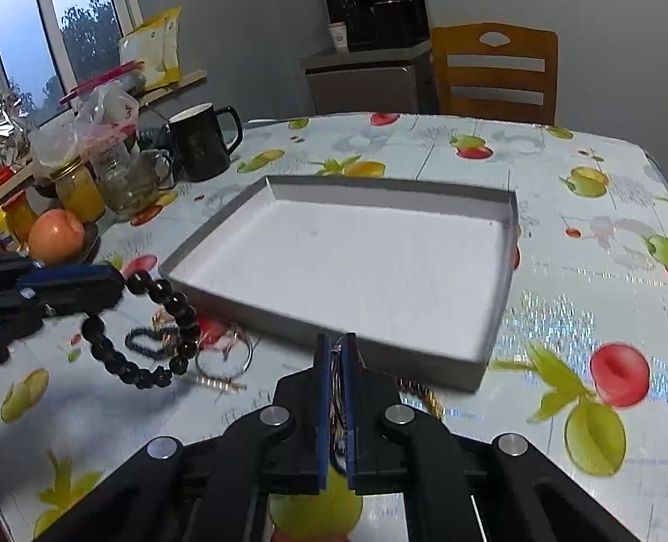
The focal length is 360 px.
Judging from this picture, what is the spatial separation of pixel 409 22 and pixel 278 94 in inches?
27.35

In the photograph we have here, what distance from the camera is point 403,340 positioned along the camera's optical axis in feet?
0.806

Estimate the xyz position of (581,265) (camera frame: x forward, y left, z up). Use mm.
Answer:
(260, -217, 3)

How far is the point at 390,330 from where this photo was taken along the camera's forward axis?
0.837 feet

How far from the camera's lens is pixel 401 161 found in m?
0.465

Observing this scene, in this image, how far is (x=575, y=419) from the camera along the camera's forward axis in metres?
0.170

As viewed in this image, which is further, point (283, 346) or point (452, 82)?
point (452, 82)

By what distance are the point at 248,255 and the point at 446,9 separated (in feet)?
4.162

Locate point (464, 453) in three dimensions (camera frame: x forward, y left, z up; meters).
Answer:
(0.073, -0.031, -0.043)

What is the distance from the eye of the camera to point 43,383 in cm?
27.0

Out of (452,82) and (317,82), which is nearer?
(452,82)

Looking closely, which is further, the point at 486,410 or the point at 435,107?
the point at 435,107

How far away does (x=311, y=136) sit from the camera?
0.613 meters

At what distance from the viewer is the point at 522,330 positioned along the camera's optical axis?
0.230m

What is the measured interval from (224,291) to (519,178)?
35.6 cm

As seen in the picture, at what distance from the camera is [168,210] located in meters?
0.502

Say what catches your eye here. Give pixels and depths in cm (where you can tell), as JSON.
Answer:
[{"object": "grey tray", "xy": [395, 280], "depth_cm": 29.3}, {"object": "thin bangle", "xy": [223, 360]}, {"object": "blue bead strand", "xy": [147, 343]}, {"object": "table", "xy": [628, 285], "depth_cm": 22.9}]

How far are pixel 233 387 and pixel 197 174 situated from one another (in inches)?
16.70
